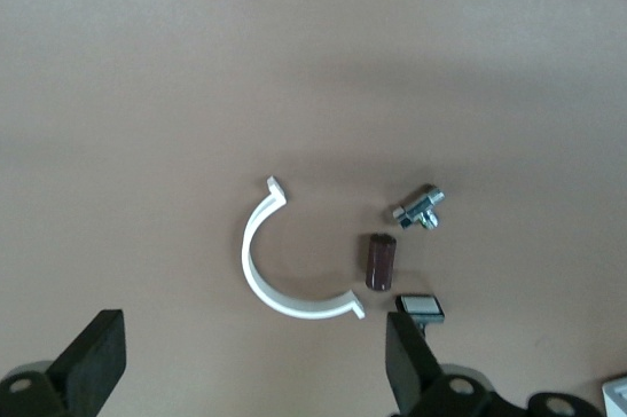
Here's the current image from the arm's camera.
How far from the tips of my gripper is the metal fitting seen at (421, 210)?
362 mm.

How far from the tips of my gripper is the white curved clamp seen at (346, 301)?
381 mm.

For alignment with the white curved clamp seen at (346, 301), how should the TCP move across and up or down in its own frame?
Right by 84 mm and down by 126 mm.

